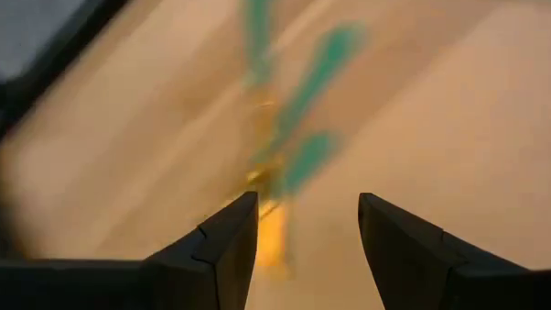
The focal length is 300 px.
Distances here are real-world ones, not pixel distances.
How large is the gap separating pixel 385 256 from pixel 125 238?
208mm

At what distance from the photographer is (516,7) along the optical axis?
0.564ft

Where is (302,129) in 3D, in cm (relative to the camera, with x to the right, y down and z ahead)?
(1.8, -1.7, 19.9)

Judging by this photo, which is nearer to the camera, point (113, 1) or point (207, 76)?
point (207, 76)

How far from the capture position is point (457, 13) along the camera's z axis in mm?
181

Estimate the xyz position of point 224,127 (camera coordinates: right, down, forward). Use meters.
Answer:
(-0.037, -0.021, 0.218)

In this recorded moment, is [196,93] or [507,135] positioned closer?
[507,135]

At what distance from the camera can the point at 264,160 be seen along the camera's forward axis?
0.203 metres

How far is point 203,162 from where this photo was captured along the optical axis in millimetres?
218

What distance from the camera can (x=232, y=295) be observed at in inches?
2.97

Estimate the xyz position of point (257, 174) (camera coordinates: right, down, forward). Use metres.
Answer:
(-0.012, 0.013, 0.203)

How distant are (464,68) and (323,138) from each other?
0.092m

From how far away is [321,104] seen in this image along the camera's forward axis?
0.198 metres

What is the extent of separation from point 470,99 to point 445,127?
2.1 centimetres

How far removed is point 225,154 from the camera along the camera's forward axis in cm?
21.3

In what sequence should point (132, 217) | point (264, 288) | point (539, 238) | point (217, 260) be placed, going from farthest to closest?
point (132, 217) → point (264, 288) → point (539, 238) → point (217, 260)

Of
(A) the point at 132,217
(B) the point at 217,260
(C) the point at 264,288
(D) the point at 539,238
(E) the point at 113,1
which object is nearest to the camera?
(B) the point at 217,260

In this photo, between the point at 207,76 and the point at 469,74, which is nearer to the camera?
the point at 469,74

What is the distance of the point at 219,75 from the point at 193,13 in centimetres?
6.6

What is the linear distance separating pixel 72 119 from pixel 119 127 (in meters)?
0.058

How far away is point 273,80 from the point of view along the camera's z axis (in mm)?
212

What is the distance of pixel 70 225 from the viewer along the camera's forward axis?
24.6 centimetres

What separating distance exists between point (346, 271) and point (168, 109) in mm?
176
